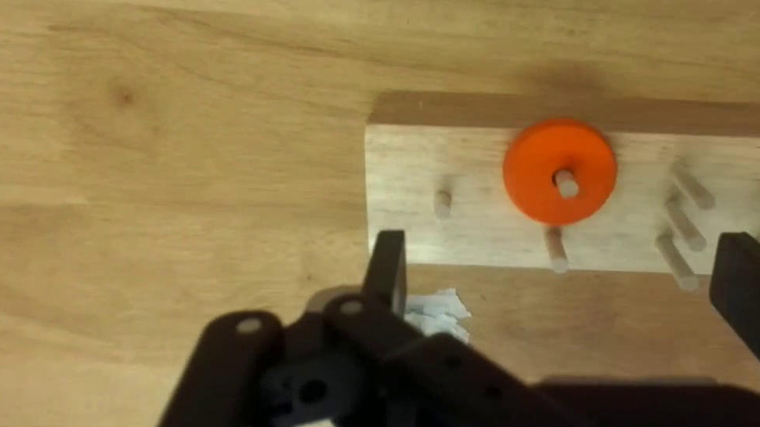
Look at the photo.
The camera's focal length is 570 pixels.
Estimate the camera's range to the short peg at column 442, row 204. The short peg at column 442, row 204 is at a depth of 7.9 inches.
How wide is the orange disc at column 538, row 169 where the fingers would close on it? The breadth of the orange disc at column 538, row 169 is about 1.4 inches.
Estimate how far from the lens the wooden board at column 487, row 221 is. The wooden board at column 487, row 221 has a depth from the camera of 8.2 inches.
